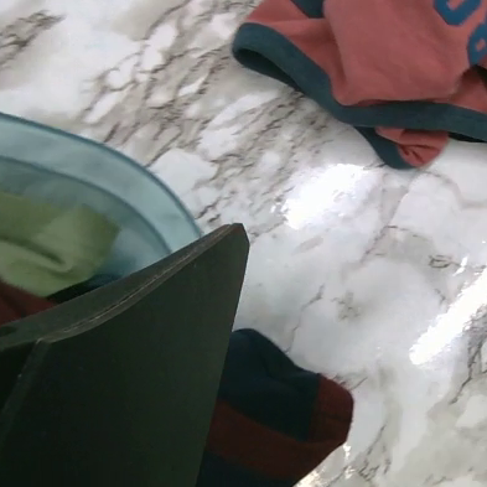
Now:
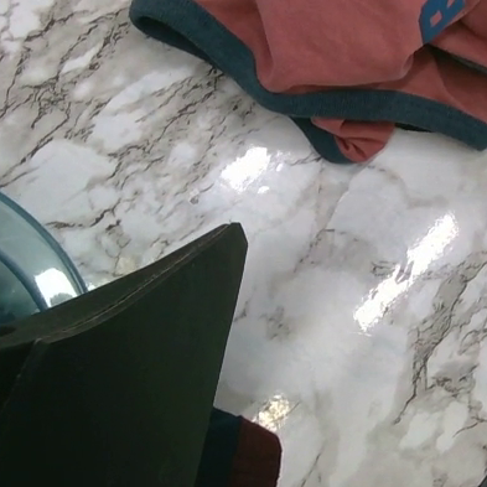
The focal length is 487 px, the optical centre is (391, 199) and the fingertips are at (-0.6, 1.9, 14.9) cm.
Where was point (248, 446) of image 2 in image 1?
[328, 395]
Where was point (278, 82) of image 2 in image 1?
[349, 97]
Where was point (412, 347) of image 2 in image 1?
[467, 334]
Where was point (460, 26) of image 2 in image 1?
out of view
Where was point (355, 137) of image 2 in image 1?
[413, 144]
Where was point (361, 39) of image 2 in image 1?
[418, 62]
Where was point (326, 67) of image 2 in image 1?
[389, 85]
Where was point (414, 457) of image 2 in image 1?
[471, 437]
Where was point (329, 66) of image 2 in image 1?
[391, 84]
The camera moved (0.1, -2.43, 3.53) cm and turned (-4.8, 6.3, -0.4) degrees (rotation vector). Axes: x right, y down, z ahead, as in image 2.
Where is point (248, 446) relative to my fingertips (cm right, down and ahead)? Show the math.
Match in image 1: (328, 395)
Lens distortion: small
With the camera's turn undone = (328, 395) rotated by (4.8, -6.3, 0.4) degrees = (274, 352)
Shift in y = 352 − 446 = -94 px
Pixels from centre = 352 − 199 = 153 px
Depth = (focal length × move down − pixels from centre × move ahead) / shift = (487 × (-2.43) − 153 × 3.53) / (-94) = (-1183.41 − 540.09) / (-94) = -1723.5 / (-94) = 18.3 cm
Right of the camera = (x − centre x) × depth / focal length = (248 − 391) × 18.3 / 487 = -5.4 cm
Down from the camera = (y − centre y) × depth / focal length = (446 − 199) × 18.3 / 487 = 9.3 cm
From the fingertips = (right, down, depth) − fingertips = (-5.4, 9.3, 18.3) − (-0.6, 1.9, 14.9) = (-4.8, 7.4, 3.4) cm
Would closing now pinch that exact spot? no
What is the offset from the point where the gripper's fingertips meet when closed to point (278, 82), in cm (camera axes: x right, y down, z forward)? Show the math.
Match in image 1: (349, 97)
Lens distortion: small
With the camera's turn undone = (349, 97) rotated by (4.8, -6.3, 0.4) degrees = (294, 51)
Shift in y = 51 − 82 = -31 px
Pixels from centre = 51 − 199 = -148 px
Depth = (focal length × move down − pixels from centre × move ahead) / shift = (487 × (-2.43) − (-148) × 3.53) / (-31) = (-1183.41 − (-522.44)) / (-31) = -660.97 / (-31) = 21.3 cm
Right of the camera = (x − centre x) × depth / focal length = (278 − 391) × 21.3 / 487 = -4.9 cm
Down from the camera = (y − centre y) × depth / focal length = (82 − 199) × 21.3 / 487 = -5.1 cm
From the fingertips = (right, down, depth) − fingertips = (-4.9, -5.1, 21.3) − (-0.6, 1.9, 14.9) = (-4.3, -7.0, 6.4) cm
Would closing now pinch that exact spot? no
